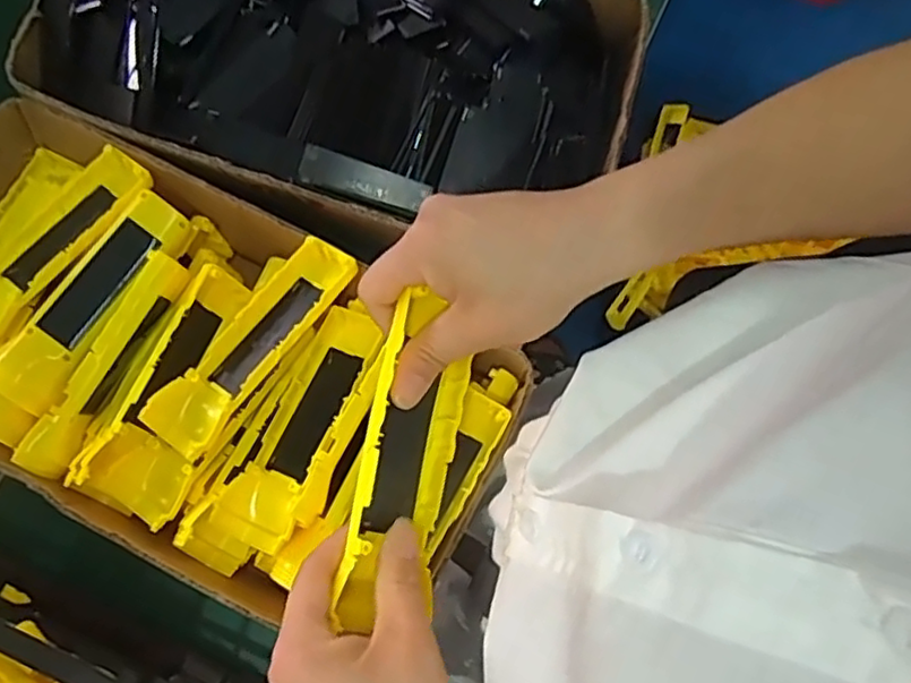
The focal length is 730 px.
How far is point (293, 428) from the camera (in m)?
0.444
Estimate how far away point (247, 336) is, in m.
0.452
